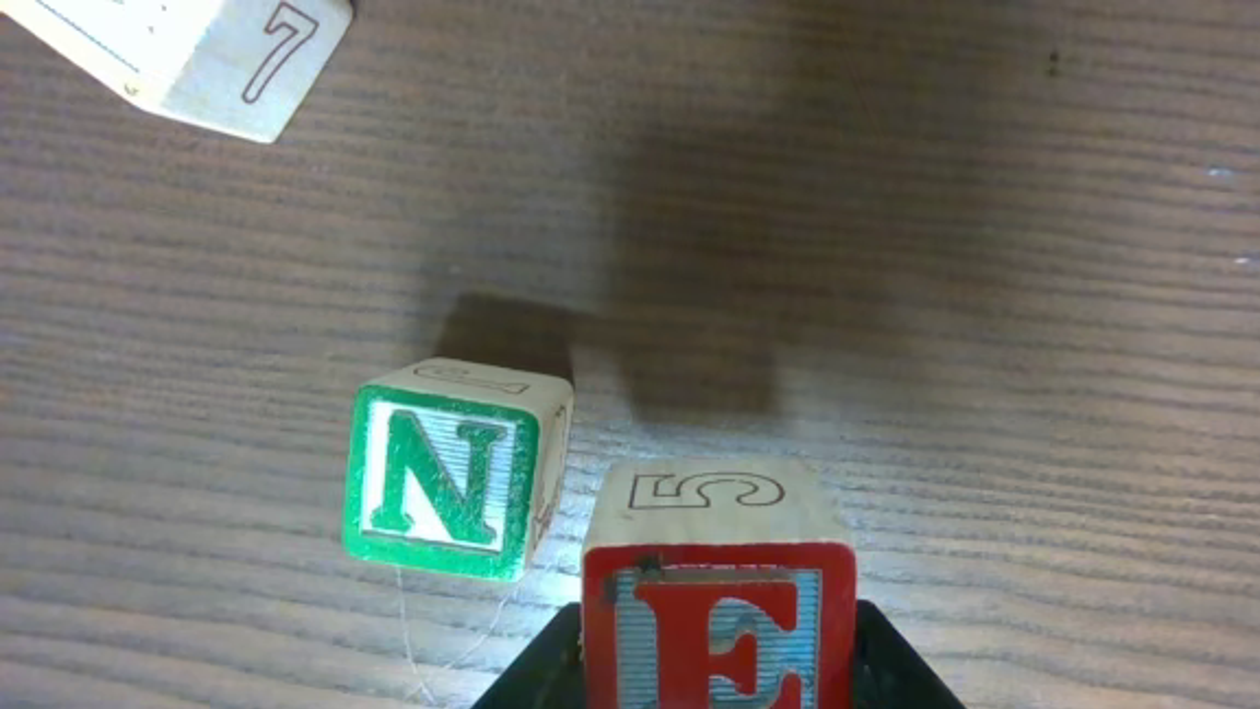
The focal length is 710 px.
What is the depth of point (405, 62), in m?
0.128
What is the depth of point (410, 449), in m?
0.110
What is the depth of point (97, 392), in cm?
13.8
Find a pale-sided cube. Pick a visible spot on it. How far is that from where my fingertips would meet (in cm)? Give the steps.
Where the fingertips would meet: pixel (698, 645), depth ≈ 9.5 cm
Pale-sided cube: pixel (716, 545), depth ≈ 7.7 cm
Ahead = object depth - fingertip depth = 7.7 - 9.5 = -1.8 cm
Right of the fingertips ≈ 0.2 cm
Down from the fingertips ≈ -1.7 cm
Straight-line distance = √(ahead² + right² + down²) = √((-1.8)² + 0.2² + (-1.7)²) = 2.5 cm
